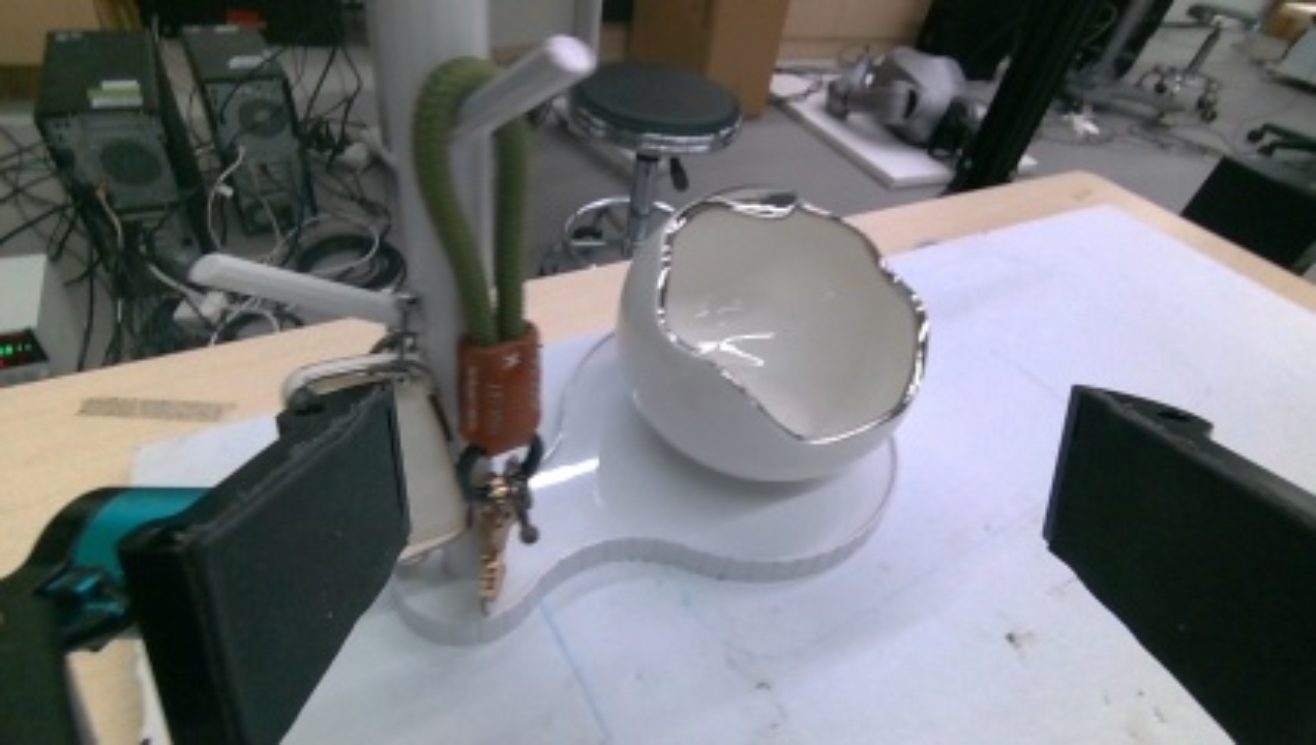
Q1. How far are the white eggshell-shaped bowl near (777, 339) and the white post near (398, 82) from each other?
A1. 24.1 cm

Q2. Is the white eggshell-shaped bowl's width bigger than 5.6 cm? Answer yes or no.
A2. Yes

